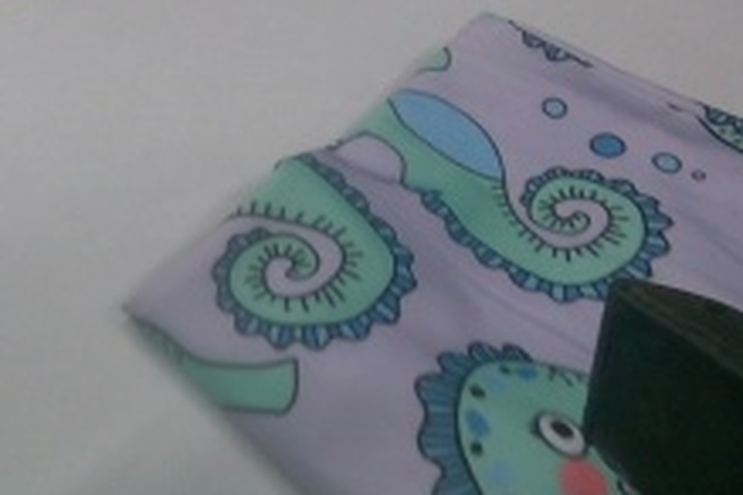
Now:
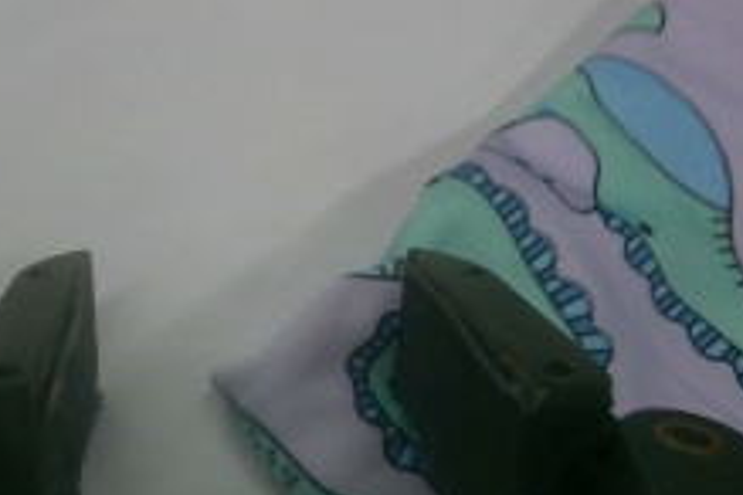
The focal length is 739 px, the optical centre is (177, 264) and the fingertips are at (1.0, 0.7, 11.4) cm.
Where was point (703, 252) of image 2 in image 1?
[486, 206]
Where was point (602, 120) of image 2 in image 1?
[405, 134]
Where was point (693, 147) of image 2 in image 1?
[472, 142]
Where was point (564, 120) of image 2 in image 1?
[377, 137]
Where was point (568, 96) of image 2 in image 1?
[379, 121]
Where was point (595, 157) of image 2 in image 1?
[401, 158]
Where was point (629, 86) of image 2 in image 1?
[423, 109]
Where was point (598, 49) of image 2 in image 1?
[405, 89]
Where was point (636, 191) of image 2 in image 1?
[432, 175]
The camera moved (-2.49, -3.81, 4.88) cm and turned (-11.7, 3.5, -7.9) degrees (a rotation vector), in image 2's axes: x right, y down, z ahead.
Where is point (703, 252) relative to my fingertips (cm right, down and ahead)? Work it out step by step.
In image 1: (486, 206)
Lens distortion: small
Corrected for the turn = (486, 206) rotated by (11.7, -3.5, 7.9) degrees = (458, 94)
Shift in x = 458 - 703 = -245 px
Pixels from centre = 458 - 177 = 281 px
Depth = (focal length * move right - pixels from centre * move ahead) / shift = (739 * (-2.49) - 281 * 4.88) / (-245) = (-1840.11 - 1371.28) / (-245) = -3211.39 / (-245) = 13.1 cm
Right of the camera = (x - centre x) * depth / focal length = (703 - 177) * 13.1 / 739 = 9.3 cm
Down from the camera = (y - centre y) * depth / focal length = (252 - 264) * 13.1 / 739 = -0.2 cm
Offset = (right, down, depth) - fingertips = (9.3, -0.2, 13.1) - (1.0, 0.7, 11.4) = (8.3, -0.9, 1.7) cm
Would closing now pinch that exact spot? no
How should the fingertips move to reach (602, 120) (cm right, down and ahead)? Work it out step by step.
In image 1: (405, 134)
Lens distortion: small
Corrected for the turn = (405, 134) rotated by (11.7, -3.5, 7.9) degrees = (394, 6)
Shift in x = 394 - 602 = -208 px
Pixels from centre = 394 - 177 = 217 px
Depth = (focal length * move right - pixels from centre * move ahead) / shift = (739 * (-2.49) - 217 * 4.88) / (-208) = (-1840.11 - 1058.96) / (-208) = -2899.07 / (-208) = 13.9 cm
Right of the camera = (x - centre x) * depth / focal length = (602 - 177) * 13.9 / 739 = 8.0 cm
Down from the camera = (y - centre y) * depth / focal length = (120 - 264) * 13.9 / 739 = -2.7 cm
Offset = (right, down, depth) - fingertips = (8.0, -2.7, 13.9) - (1.0, 0.7, 11.4) = (7.0, -3.4, 2.5) cm
Would closing now pinch that exact spot? no
